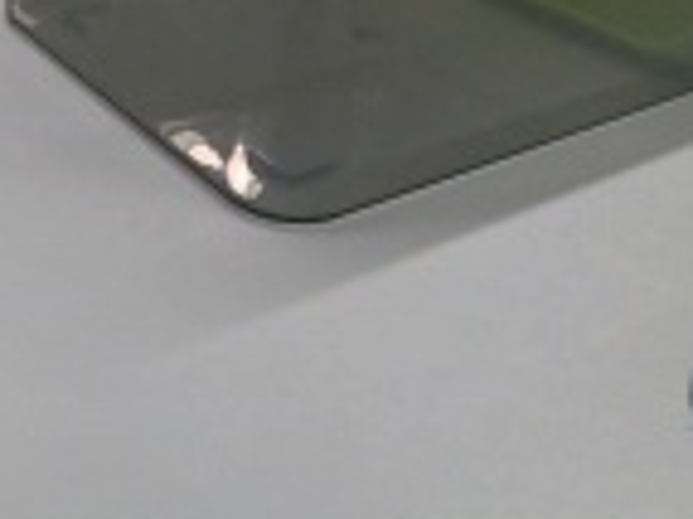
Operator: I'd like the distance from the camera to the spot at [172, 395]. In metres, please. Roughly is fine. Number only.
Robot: 0.22
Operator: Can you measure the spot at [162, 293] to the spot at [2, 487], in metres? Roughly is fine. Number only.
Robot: 0.07
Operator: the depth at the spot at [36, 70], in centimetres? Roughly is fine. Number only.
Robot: 33
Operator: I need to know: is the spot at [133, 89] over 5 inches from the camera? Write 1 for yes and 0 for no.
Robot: 1
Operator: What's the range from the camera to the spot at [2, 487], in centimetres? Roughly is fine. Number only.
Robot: 20
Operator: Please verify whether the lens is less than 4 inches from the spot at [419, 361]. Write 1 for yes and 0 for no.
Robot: 0
